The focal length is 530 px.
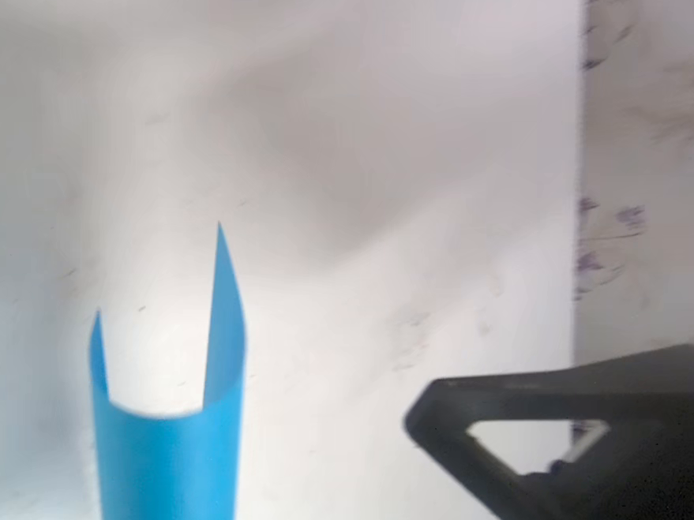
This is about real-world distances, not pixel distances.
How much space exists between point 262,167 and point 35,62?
0.094 m

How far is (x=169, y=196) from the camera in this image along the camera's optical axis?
173 mm

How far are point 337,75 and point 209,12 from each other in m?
0.073

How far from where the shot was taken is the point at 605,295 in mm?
647

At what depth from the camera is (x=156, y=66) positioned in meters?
0.167

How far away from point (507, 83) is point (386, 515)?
256 millimetres

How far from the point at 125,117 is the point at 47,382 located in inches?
3.13

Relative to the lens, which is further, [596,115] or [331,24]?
[596,115]

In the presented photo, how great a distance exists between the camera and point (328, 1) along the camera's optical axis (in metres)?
0.237

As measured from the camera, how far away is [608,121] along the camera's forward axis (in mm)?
599

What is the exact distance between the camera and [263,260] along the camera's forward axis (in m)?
0.214

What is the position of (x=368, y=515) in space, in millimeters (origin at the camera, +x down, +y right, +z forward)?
(132, 12, 298)

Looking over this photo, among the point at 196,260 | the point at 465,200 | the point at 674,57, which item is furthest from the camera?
the point at 674,57

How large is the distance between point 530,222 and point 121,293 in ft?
1.139

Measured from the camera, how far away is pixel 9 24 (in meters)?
0.127

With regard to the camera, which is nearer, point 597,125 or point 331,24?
point 331,24

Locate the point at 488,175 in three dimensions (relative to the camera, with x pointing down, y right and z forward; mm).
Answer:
(-46, 79, 380)

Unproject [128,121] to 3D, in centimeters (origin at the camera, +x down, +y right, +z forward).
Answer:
(-4.1, -6.6, 15.8)

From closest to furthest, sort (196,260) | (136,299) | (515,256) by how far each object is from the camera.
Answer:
(136,299) → (196,260) → (515,256)

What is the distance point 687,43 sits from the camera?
0.559 m

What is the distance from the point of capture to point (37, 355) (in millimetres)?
134

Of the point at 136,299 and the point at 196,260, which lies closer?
the point at 136,299

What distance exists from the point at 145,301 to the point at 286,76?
0.102 meters
